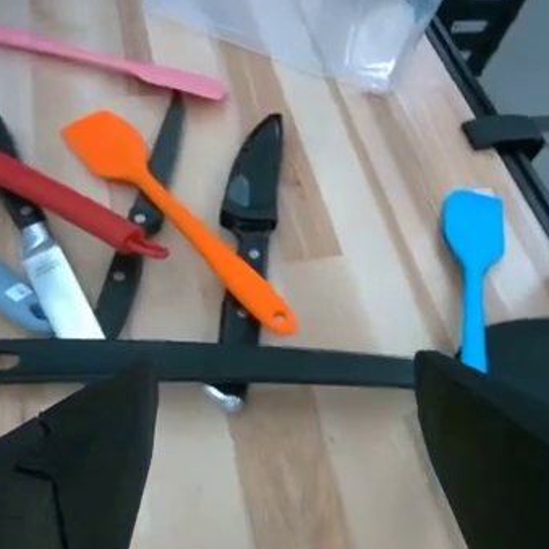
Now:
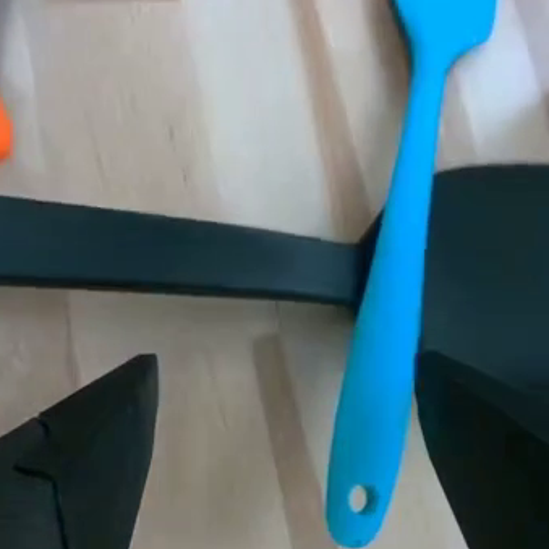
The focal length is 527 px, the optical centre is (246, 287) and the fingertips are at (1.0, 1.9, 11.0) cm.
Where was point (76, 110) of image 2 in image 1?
[305, 308]
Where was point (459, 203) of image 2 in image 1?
[501, 341]
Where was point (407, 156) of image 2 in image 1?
[469, 320]
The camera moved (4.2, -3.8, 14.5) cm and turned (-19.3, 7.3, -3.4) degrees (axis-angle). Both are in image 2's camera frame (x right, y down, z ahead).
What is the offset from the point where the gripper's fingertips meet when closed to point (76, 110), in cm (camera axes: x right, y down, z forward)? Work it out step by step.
In image 1: (305, 308)
Lens distortion: small
With the camera's turn undone = (305, 308) rotated by (19.3, -7.3, 3.4) degrees = (242, 128)
Parallax in x = 242 - 76 = 166 px
Pixels from centre = 242 - 246 = -4 px
Depth = (focal length · move right - pixels from centre · move ahead) / parallax = (527 · 4.2 - (-4) · 14.5) / 166 = (2213.4 - (-58)) / 166 = 2271.4 / 166 = 13.7 cm
Right of the camera = (x - centre x) · depth / focal length = (76 - 246) · 13.7 / 527 = -4.4 cm
Down from the camera = (y - centre y) · depth / focal length = (110 - 287) · 13.7 / 527 = -4.6 cm
Offset = (right, down, depth) - fingertips = (-4.4, -4.6, 13.7) - (1.0, 1.9, 11.0) = (-5.4, -6.5, 2.7) cm
Between the fingers? no
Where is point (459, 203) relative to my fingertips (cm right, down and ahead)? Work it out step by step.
In image 1: (501, 341)
Lens distortion: small
With the camera's turn undone = (501, 341) rotated by (19.3, -7.3, 3.4) degrees = (428, 176)
Parallax in x = 428 - 459 = -31 px
Pixels from centre = 428 - 246 = 182 px
Depth = (focal length · move right - pixels from centre · move ahead) / parallax = (527 · 4.2 - 182 · 14.5) / (-31) = (2213.4 - 2639) / (-31) = -425.6 / (-31) = 13.7 cm
Right of the camera = (x - centre x) · depth / focal length = (459 - 246) · 13.7 / 527 = 5.5 cm
Down from the camera = (y - centre y) · depth / focal length = (203 - 287) · 13.7 / 527 = -2.2 cm
Offset = (right, down, depth) - fingertips = (5.5, -2.2, 13.7) - (1.0, 1.9, 11.0) = (4.5, -4.1, 2.7) cm
Between the fingers? no
